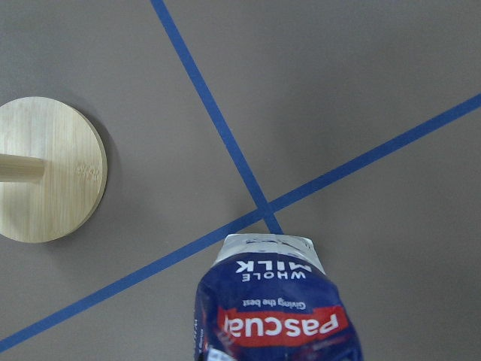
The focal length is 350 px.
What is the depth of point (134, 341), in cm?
31.0
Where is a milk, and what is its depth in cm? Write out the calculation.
Location: (275, 309)
Edge pixels: (195, 297), (340, 297)
Apparent size = 340 - 195 = 145 px
Actual size ≈ 6.8 cm
Distance from the camera = focal length * actual size / apparent size = 350 * 6.8 / 145 = 16.4 cm
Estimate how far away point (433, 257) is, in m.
0.29
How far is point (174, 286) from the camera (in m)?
0.31
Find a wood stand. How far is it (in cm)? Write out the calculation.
Location: (45, 178)
Edge pixels: (54, 100), (54, 239)
Apparent size = 239 - 100 = 139 px
Actual size ≈ 12.0 cm
Distance from the camera = focal length * actual size / apparent size = 350 * 12.0 / 139 = 30.2 cm
